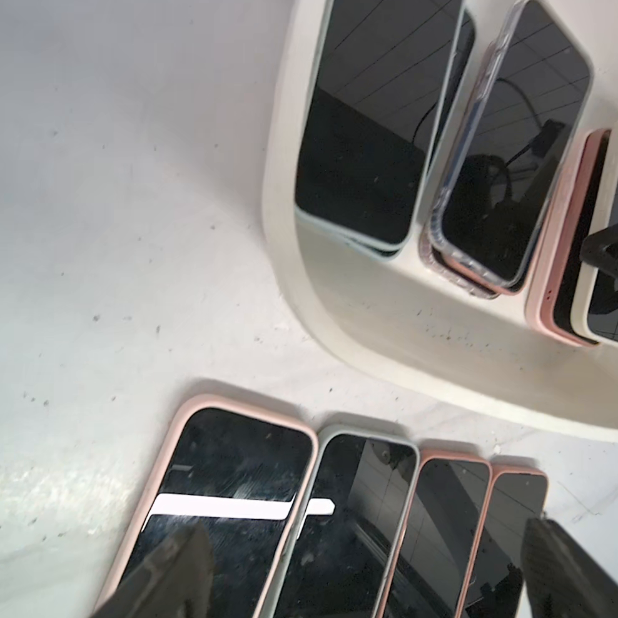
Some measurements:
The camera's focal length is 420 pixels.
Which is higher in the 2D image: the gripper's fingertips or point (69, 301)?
Point (69, 301)
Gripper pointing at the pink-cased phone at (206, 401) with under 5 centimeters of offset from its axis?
No
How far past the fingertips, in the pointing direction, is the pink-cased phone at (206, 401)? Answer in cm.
9.5
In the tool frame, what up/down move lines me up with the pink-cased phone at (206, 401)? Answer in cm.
4.3 down
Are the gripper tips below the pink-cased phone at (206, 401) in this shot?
Yes
